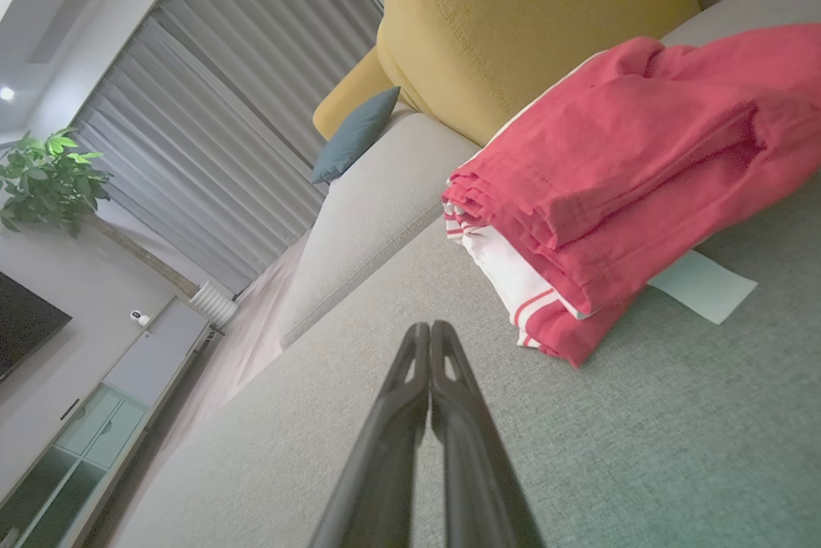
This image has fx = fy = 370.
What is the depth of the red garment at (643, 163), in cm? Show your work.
Real size ≈ 15.2 cm
Edges: (524, 259), (816, 24)
Size in the image = √((816 − 524)² + (259 − 24)²) = 375 px
Distance = focal length × real size ÷ size in the image = 370 × 15.2 ÷ 375 = 15.0 cm
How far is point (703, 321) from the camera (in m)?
0.157
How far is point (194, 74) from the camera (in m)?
3.146
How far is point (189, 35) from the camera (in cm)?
302.5
